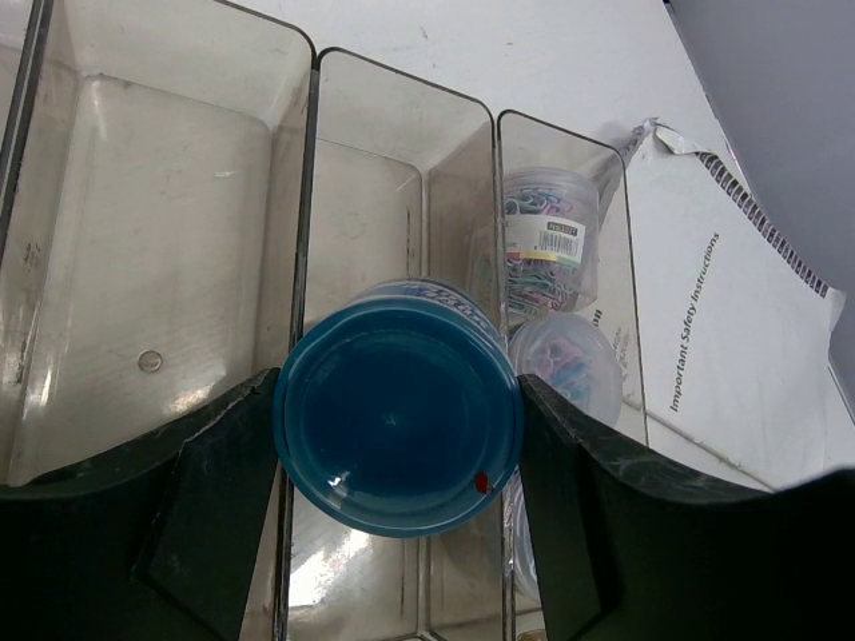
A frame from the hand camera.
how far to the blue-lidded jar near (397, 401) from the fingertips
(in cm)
About 1.9 cm.
